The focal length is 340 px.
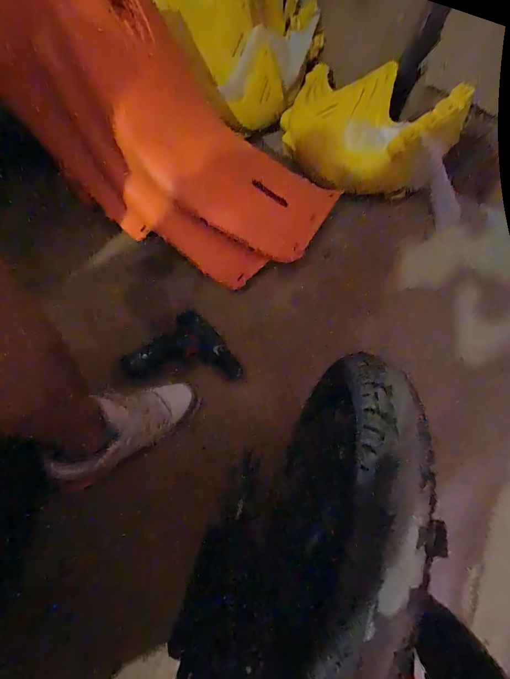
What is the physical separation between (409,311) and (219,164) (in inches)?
21.93

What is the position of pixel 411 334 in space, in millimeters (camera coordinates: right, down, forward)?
(380, -11, 838)

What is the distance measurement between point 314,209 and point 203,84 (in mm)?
389

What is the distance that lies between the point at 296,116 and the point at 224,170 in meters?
0.382

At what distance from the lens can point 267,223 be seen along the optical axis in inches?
33.04

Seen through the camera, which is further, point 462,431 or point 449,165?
point 449,165

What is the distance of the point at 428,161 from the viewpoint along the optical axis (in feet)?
2.769

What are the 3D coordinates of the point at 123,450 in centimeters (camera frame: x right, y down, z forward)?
(-20.0, 16.9, 52.6)

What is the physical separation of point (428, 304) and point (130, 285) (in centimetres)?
70.9

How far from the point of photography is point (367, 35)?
882 millimetres

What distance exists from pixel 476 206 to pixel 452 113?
0.251 m

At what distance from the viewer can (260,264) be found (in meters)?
0.754

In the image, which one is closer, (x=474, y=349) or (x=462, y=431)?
(x=462, y=431)

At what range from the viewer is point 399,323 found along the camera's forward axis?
851 mm

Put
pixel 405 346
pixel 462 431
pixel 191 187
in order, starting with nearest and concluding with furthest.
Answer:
pixel 462 431
pixel 191 187
pixel 405 346

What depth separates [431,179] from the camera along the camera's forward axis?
0.876m

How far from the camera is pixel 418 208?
2.987 ft

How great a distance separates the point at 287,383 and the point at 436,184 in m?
0.638

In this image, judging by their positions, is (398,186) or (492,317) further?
(398,186)

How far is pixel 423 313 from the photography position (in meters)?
0.844

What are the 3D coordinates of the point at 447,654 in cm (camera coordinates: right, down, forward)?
(14.6, 23.9, 26.1)

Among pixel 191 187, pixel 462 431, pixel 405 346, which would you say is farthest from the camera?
pixel 405 346

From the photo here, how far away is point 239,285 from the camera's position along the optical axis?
780mm
